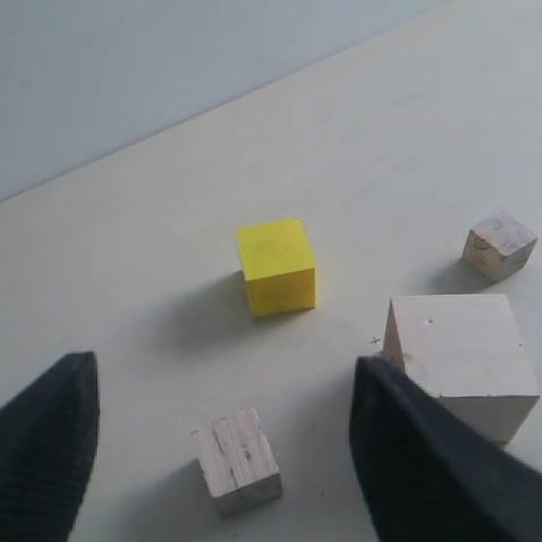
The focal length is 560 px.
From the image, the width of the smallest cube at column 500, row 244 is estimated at 5.6 cm.
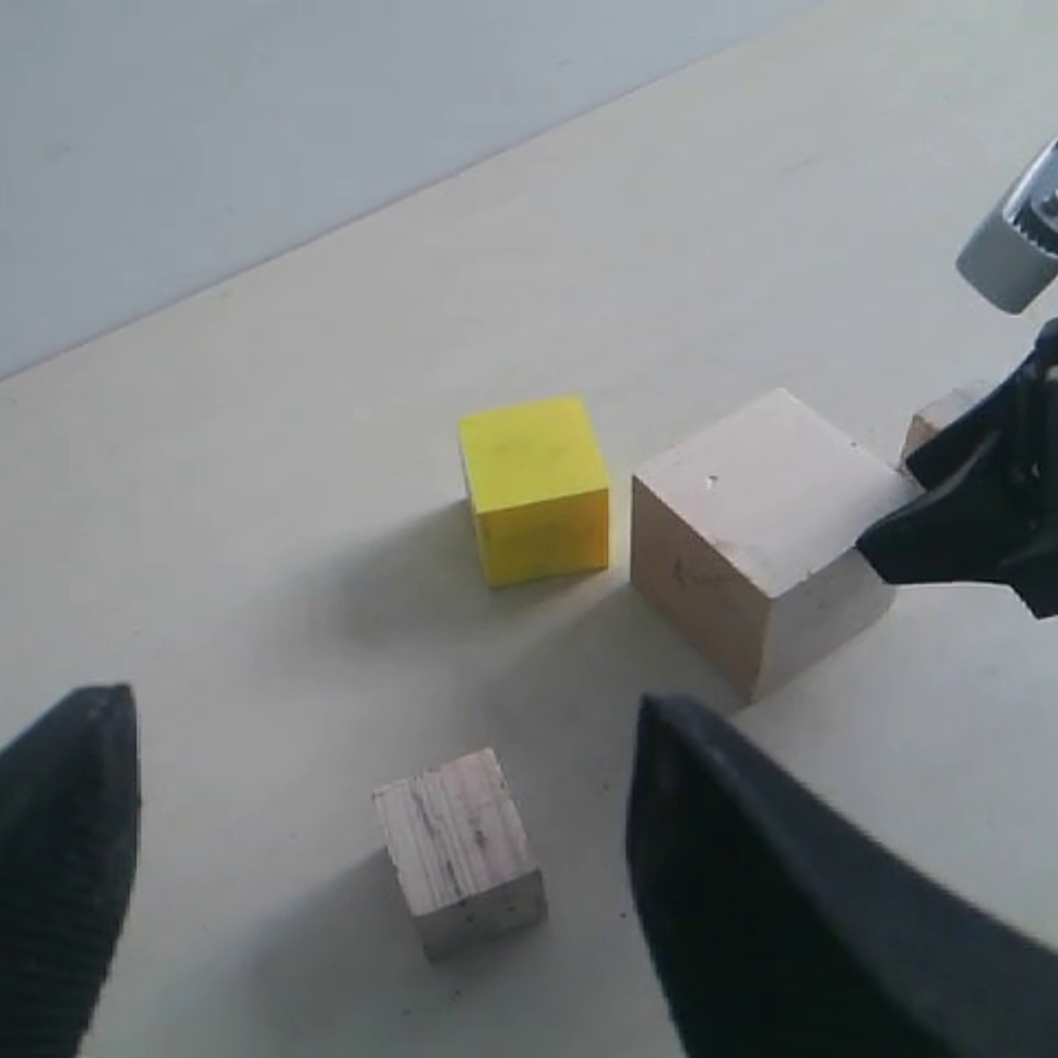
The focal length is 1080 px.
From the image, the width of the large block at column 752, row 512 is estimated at 10.8 cm.
